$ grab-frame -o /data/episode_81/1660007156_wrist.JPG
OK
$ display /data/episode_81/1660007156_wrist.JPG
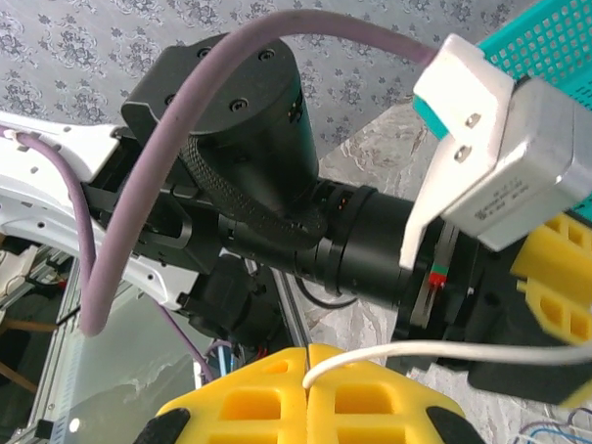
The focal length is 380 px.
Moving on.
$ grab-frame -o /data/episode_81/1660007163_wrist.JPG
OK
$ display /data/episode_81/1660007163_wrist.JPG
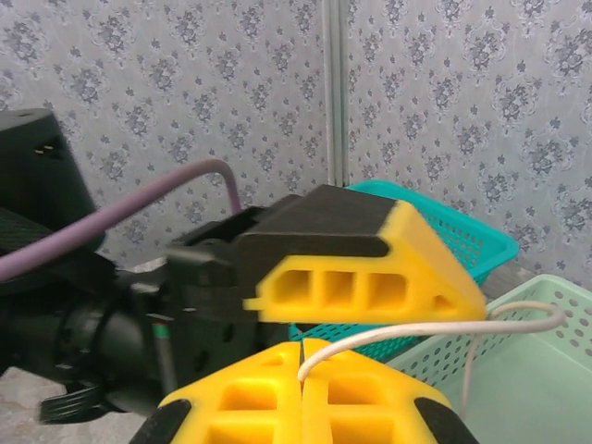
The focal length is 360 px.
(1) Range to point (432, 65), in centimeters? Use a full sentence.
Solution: The picture puts point (432, 65) at a depth of 58.5 cm.
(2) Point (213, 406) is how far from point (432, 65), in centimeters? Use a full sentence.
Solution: In the real scene, point (432, 65) and point (213, 406) are separated by 64.1 cm, point to point.
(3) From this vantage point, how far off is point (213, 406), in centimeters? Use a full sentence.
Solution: In camera coordinates, point (213, 406) has a depth of 6.3 cm.
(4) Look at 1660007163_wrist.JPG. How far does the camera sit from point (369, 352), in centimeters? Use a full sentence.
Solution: Point (369, 352) appears at a camera distance of 36.3 cm.
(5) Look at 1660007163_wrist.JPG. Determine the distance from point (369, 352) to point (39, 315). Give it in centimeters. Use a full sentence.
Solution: The distance of point (369, 352) from point (39, 315) is about 29.8 cm.
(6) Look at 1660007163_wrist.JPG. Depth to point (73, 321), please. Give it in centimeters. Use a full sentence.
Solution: From where the picture was taken, point (73, 321) is about 13.7 cm away.
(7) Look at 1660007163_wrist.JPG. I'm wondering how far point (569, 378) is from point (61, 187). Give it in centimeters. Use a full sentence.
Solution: As the crow flies, point (61, 187) to point (569, 378) is 47.4 cm.
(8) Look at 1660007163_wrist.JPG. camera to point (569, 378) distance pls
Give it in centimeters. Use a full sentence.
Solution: Point (569, 378) lies at roughly 37.2 cm from the camera.
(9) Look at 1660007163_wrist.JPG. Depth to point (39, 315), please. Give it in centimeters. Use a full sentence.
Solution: Measured from the camera, point (39, 315) is 14.0 cm away.
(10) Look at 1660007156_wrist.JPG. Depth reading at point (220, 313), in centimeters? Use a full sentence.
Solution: Measured from the camera, point (220, 313) is 41.9 cm away.
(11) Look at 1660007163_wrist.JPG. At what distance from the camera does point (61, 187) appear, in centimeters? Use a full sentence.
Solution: From where the picture was taken, point (61, 187) is about 13.4 cm away.
